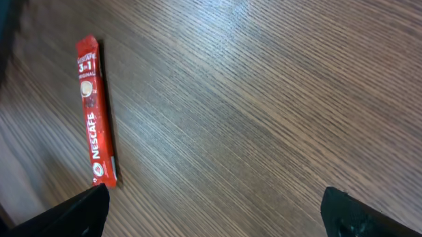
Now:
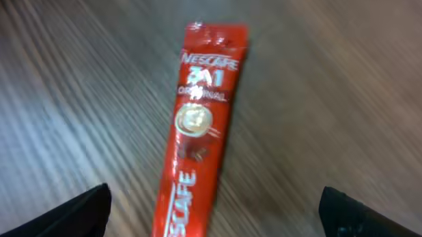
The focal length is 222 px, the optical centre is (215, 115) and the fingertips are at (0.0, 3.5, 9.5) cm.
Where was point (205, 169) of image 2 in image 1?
[96, 109]
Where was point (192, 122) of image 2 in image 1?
[85, 90]
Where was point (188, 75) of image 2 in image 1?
[79, 69]
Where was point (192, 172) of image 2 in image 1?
[91, 113]
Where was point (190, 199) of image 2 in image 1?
[94, 125]
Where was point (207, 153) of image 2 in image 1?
[95, 101]
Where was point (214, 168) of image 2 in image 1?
[101, 107]
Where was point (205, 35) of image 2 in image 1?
[82, 45]
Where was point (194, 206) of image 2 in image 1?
[96, 127]
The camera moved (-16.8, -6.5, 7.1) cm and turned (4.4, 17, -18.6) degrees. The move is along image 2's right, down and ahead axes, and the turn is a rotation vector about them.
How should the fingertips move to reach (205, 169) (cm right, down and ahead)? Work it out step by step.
Match in image 1: (96, 109)
Lens distortion: small
Corrected for the turn = (96, 109) rotated by (-4.4, -17, 18.6) degrees = (2, 68)
Shift in x = 2 − 205 = -203 px
Pixels from centre = 2 − 215 = -213 px
Depth = (focal length × move right − pixels from centre × move ahead) / shift = (222 × (-16.8) − (-213) × 7.1) / (-203) = (-3729.6 − (-1512.3)) / (-203) = -2217.3 / (-203) = 10.9 cm
Right of the camera = (x − centre x) × depth / focal length = (205 − 215) × 10.9 / 222 = -0.5 cm
Down from the camera = (y − centre y) × depth / focal length = (169 − 115) × 10.9 / 222 = 2.7 cm
From the fingertips = (right, down, depth) − fingertips = (-0.5, 2.7, 10.9) − (0.0, 3.5, 9.5) = (-0.5, -0.8, 1.4) cm
Between the fingers? no
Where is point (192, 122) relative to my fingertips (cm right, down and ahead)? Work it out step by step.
Match in image 1: (85, 90)
Lens distortion: small
Corrected for the turn = (85, 90) rotated by (-4.4, -17, 18.6) degrees = (-4, 41)
Shift in x = -4 − 192 = -196 px
Pixels from centre = -4 − 215 = -219 px
Depth = (focal length × move right − pixels from centre × move ahead) / shift = (222 × (-16.8) − (-219) × 7.1) / (-196) = (-3729.6 − (-1554.9)) / (-196) = -2174.7 / (-196) = 11.1 cm
Right of the camera = (x − centre x) × depth / focal length = (192 − 215) × 11.1 / 222 = -1.1 cm
Down from the camera = (y − centre y) × depth / focal length = (122 − 115) × 11.1 / 222 = 0.4 cm
From the fingertips = (right, down, depth) − fingertips = (-1.1, 0.4, 11.1) − (0.0, 3.5, 9.5) = (-1.1, -3.1, 1.6) cm
Between the fingers? no
